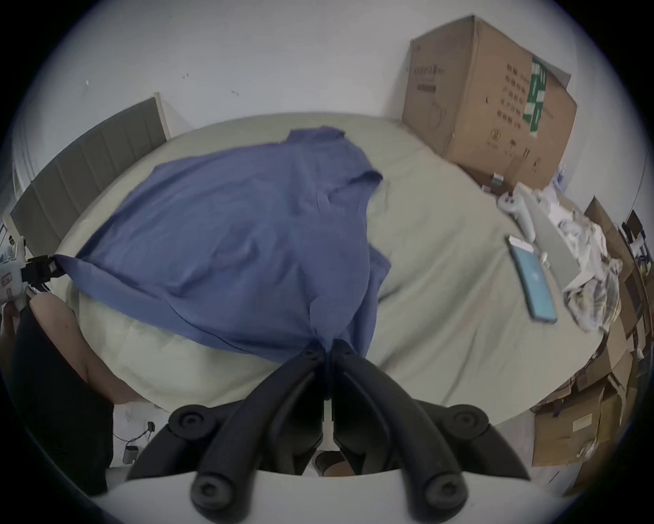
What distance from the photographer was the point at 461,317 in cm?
16.5

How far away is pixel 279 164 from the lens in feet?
1.07

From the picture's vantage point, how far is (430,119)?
501 millimetres

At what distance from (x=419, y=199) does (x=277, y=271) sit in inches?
10.00

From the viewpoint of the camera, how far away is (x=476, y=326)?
0.16 meters

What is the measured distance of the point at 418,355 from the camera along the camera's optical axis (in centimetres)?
14.4

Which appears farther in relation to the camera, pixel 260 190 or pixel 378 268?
pixel 260 190

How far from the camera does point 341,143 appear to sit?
1.343ft

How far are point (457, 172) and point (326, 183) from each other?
15.18 inches

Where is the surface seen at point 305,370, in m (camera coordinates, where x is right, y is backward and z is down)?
(-0.010, -0.076, 0.047)

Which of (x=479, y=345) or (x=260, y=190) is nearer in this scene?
(x=479, y=345)

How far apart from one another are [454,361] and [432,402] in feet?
0.14

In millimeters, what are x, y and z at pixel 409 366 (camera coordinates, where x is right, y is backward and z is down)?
(70, -139, 88)

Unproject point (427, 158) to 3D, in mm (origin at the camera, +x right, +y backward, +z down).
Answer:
(274, -432, -282)

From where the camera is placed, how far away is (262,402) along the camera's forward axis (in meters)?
0.05

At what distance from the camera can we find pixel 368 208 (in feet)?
0.86

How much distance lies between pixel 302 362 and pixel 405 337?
0.363 ft

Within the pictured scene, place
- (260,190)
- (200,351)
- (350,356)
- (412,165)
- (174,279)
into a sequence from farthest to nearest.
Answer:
(412,165), (260,190), (174,279), (200,351), (350,356)

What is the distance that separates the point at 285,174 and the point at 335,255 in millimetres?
192

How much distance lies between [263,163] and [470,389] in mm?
452

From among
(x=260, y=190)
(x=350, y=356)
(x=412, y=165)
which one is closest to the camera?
(x=350, y=356)

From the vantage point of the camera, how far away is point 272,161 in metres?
0.34

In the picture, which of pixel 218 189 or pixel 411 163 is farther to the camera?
pixel 411 163
